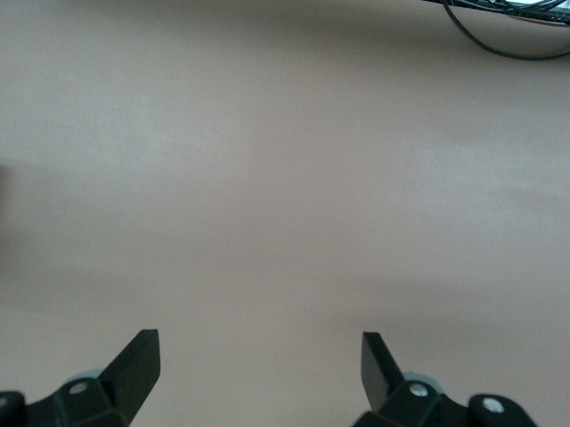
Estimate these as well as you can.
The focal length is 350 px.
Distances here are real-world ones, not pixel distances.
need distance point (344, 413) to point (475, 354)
255 millimeters
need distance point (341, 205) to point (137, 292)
381 millimeters
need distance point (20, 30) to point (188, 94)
293 millimeters
